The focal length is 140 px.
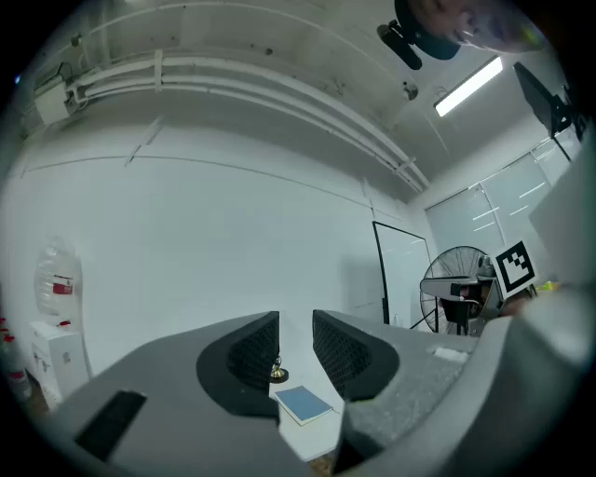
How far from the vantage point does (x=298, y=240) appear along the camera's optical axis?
41.56 inches

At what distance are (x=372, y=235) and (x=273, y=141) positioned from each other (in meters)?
1.549

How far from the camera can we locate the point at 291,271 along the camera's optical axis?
3.119 feet

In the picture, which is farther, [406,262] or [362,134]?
[362,134]

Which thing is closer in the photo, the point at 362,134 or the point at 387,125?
the point at 362,134

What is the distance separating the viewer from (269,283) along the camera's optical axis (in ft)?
2.818

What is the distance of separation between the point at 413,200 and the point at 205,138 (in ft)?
11.195

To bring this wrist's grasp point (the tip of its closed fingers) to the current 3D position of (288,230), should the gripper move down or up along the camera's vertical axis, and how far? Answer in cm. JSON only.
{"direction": "up", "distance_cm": 11.1}

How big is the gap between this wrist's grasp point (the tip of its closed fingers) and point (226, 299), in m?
0.803

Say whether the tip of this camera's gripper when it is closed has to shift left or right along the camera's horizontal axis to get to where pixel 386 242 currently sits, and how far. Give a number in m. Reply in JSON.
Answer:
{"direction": "right", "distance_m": 0.710}

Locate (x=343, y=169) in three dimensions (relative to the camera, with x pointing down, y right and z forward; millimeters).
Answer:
(-951, 610, 1769)

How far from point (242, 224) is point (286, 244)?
33.5cm

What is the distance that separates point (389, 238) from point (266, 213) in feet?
3.387

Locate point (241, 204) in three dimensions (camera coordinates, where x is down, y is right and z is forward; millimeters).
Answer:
(-245, -414, 963)

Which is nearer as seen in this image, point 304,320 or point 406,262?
point 304,320

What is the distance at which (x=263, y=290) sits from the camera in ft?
2.718

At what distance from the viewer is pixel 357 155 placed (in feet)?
6.876

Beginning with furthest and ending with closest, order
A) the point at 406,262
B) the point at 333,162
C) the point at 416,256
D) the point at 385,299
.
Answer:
the point at 333,162 → the point at 416,256 → the point at 406,262 → the point at 385,299

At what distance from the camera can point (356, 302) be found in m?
1.084

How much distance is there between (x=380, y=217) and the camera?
1.707m

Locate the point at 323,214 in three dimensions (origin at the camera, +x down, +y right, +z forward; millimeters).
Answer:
(-215, 228, 1262)

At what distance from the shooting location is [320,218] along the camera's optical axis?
4.042 feet

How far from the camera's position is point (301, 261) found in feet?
3.302

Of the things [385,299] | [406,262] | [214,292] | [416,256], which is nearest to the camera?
[214,292]

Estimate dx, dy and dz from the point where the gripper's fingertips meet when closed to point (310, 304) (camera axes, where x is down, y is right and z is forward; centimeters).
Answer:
(40.6, 7.4, 81.0)

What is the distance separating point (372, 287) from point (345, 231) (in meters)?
0.602

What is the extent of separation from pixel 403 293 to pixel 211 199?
5.325 ft
